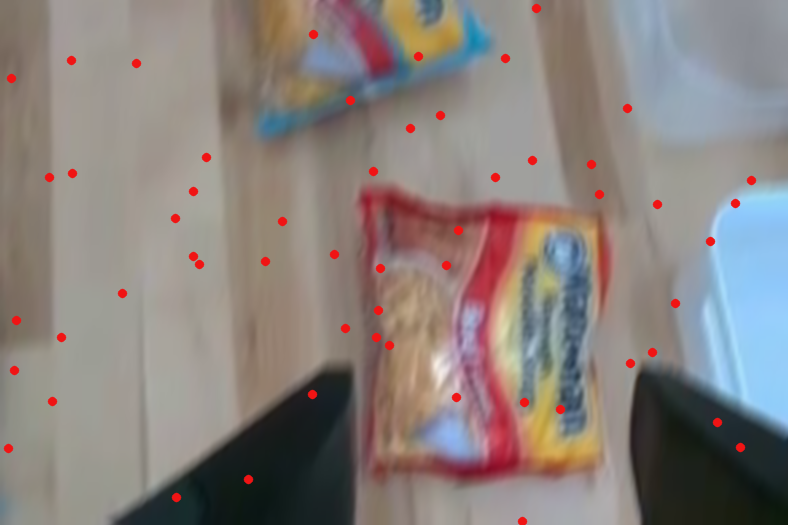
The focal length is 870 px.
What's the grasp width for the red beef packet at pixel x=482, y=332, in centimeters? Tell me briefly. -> Something like 10.4 cm.
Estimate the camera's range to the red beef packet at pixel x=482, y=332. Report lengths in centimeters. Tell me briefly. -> About 40.0 cm.
